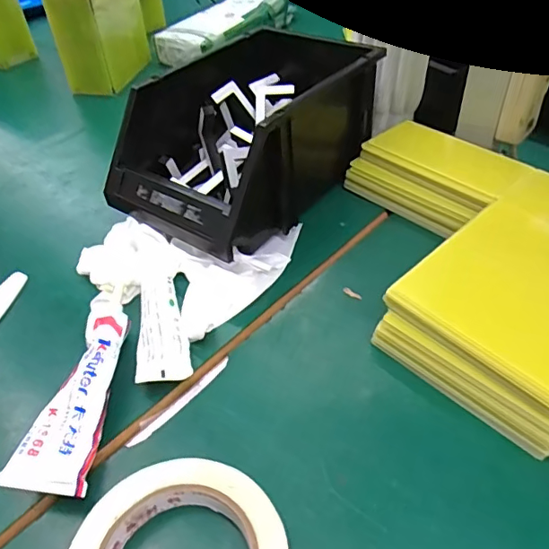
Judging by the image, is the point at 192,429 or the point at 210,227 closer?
the point at 192,429

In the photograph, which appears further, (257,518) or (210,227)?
(210,227)

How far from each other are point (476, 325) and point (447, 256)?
2.26 inches

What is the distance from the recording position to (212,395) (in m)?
0.359

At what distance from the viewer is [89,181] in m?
0.572

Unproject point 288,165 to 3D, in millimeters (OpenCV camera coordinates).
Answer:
(12, -91, 428)

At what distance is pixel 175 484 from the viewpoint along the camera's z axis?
295mm

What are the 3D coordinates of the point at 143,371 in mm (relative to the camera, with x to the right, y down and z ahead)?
(-92, 68, 359)

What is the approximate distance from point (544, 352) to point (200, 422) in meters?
0.240

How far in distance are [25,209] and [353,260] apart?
1.157ft

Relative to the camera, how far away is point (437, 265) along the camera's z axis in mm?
386

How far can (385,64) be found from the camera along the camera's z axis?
0.515m

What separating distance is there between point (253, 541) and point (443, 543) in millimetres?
108

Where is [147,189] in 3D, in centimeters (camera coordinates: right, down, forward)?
(-11.2, -7.5, 45.3)

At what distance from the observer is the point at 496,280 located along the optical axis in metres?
0.382

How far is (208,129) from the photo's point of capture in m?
0.496

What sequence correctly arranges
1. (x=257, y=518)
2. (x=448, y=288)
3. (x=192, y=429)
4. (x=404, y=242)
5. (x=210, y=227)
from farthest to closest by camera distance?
(x=404, y=242)
(x=210, y=227)
(x=448, y=288)
(x=192, y=429)
(x=257, y=518)

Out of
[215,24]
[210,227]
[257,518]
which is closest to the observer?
[257,518]

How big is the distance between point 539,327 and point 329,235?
19.4 centimetres

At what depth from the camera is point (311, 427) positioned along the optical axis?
34.4 cm

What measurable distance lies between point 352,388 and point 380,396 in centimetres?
2.1

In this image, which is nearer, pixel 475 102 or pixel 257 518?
pixel 257 518

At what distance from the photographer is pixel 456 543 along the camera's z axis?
0.949 feet
